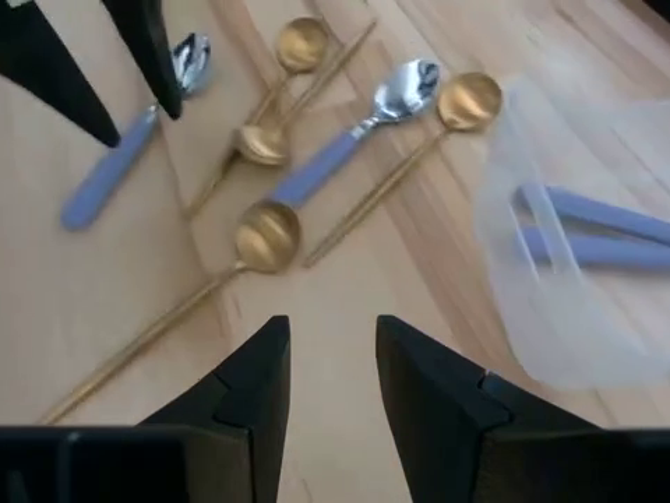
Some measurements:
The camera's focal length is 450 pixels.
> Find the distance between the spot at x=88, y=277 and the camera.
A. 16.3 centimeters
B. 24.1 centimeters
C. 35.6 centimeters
B.
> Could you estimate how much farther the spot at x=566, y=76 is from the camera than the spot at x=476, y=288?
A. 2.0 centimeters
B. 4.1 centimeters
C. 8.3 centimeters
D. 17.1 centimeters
C.
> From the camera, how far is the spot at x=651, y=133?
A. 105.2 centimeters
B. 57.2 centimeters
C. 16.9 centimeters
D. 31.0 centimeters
D.
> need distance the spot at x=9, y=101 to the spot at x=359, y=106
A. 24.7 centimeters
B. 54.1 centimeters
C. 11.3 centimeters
A.
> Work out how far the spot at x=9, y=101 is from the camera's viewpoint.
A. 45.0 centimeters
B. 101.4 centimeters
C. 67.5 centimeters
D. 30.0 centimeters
D.
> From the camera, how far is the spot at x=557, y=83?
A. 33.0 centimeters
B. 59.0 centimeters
A.
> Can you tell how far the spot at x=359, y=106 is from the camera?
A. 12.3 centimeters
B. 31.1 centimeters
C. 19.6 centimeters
B.
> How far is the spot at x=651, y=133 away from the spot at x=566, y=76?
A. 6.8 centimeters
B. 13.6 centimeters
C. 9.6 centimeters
A.
